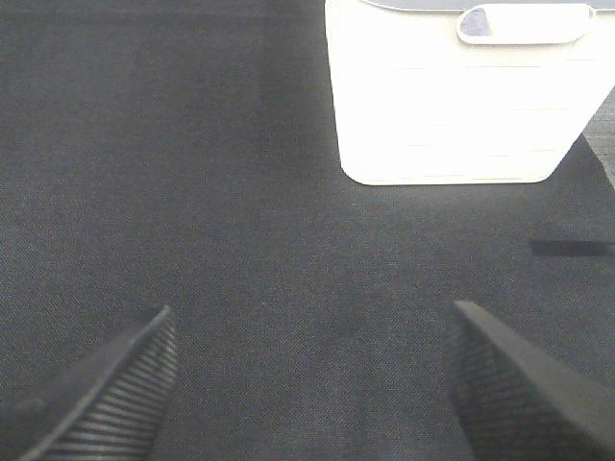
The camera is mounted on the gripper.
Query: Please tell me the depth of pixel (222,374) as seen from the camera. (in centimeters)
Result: Around 35cm
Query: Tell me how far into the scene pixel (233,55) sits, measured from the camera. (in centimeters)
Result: Around 60cm
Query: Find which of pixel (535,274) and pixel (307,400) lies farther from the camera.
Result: Pixel (535,274)
